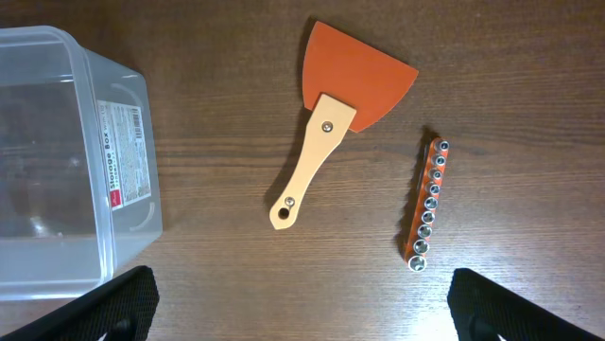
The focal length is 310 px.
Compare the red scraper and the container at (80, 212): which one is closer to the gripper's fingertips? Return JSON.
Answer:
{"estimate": "red scraper"}
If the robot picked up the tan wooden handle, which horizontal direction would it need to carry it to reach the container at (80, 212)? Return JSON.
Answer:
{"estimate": "left"}
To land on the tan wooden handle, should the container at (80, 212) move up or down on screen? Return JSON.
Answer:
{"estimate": "up"}
